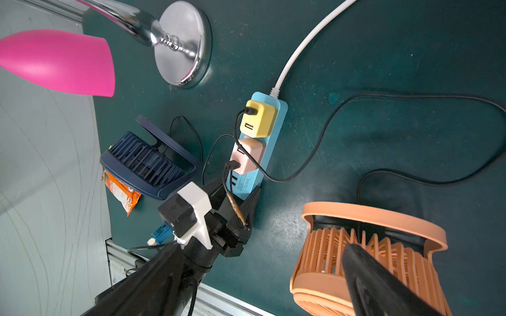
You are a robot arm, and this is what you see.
**Question:** Left or right: where is the light-blue power strip near (248, 181) relative to the jaws? Return JSON.
**Answer:** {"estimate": "left"}

**Question:** Say whether the yellow adapter near (257, 124) is less than 10 in from the pincer tips. Return JSON.
**Answer:** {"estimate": true}

**Question:** The navy desk fan near (134, 160) closer than 30 in to the fingertips? Return JSON.
**Answer:** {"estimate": true}

**Question:** What's the remaining forward stroke to the light-blue power strip near (248, 181), in inches? Return JSON.
**Answer:** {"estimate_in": 7.0}

